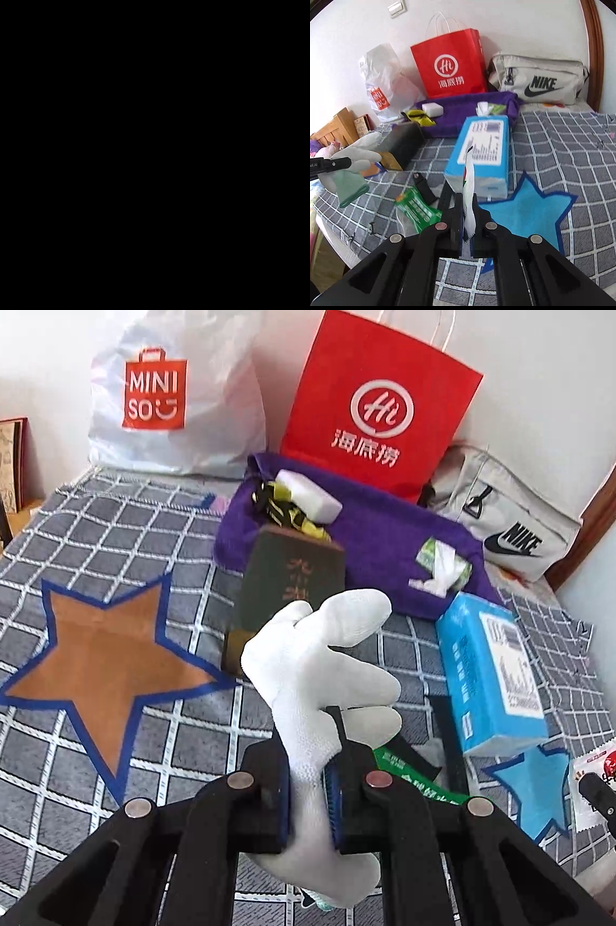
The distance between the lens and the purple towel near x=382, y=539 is 43.6 cm.
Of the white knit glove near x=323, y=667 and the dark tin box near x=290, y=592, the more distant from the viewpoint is the dark tin box.
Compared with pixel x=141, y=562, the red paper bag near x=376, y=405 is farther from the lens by 7.8 cm.
